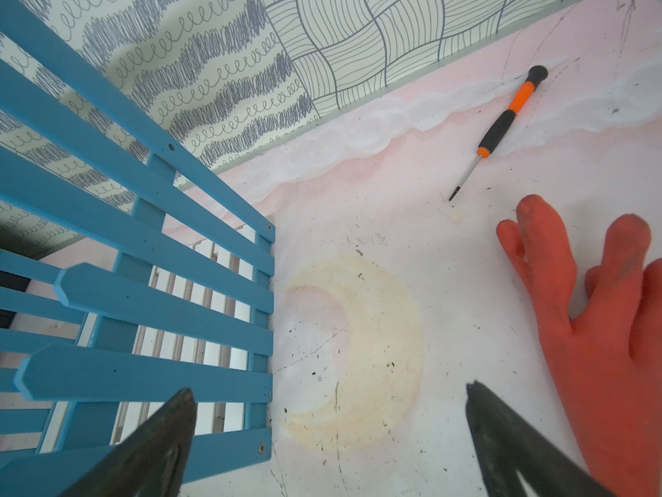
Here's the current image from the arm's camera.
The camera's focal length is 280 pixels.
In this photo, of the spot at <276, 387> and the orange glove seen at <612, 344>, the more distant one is the spot at <276, 387>.
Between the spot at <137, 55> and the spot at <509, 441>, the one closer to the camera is the spot at <509, 441>.
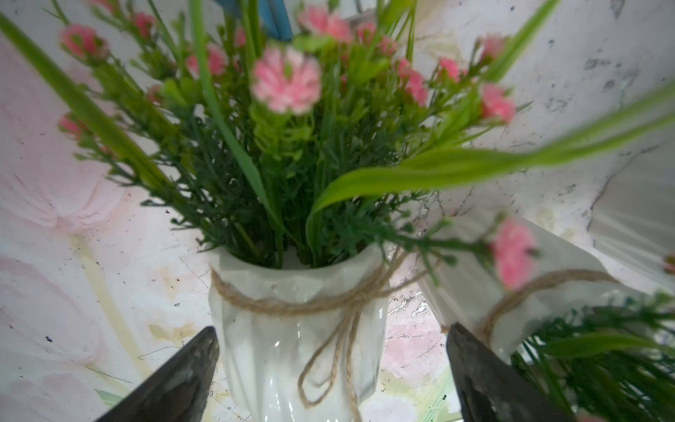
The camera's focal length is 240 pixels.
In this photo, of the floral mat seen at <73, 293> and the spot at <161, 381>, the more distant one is the floral mat seen at <73, 293>.
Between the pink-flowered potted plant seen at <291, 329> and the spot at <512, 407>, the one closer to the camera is the spot at <512, 407>.
